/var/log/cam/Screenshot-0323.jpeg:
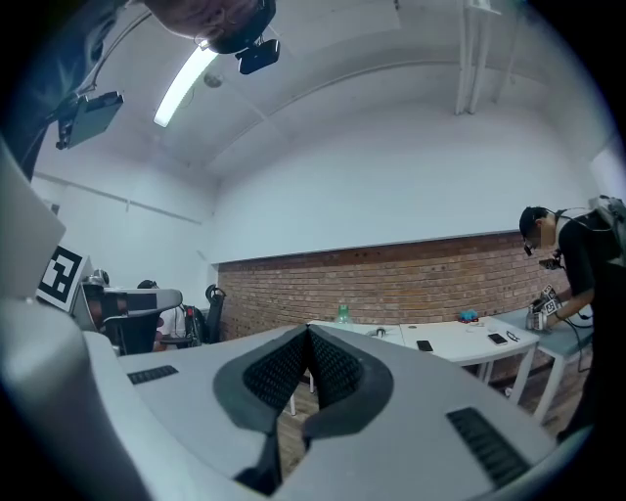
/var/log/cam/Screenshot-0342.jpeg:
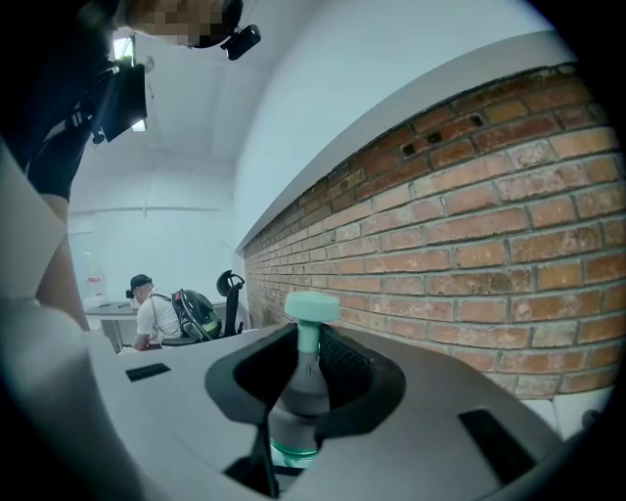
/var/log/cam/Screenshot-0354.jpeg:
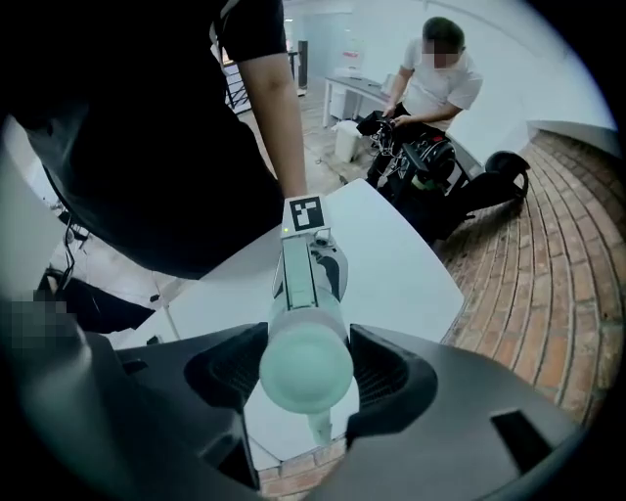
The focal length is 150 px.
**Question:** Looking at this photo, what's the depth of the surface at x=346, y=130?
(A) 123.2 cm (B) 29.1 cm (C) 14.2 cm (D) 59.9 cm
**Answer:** A

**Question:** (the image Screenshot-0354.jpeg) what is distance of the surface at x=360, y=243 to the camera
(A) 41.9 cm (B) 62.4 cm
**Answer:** A

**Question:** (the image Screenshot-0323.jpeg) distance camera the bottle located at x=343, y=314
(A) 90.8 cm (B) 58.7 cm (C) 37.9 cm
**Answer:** A

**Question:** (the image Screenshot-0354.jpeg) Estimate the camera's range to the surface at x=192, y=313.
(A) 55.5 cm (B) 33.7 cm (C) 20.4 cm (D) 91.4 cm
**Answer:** B

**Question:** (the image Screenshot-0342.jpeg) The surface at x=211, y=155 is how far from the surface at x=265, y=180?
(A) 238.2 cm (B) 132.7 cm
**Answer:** A

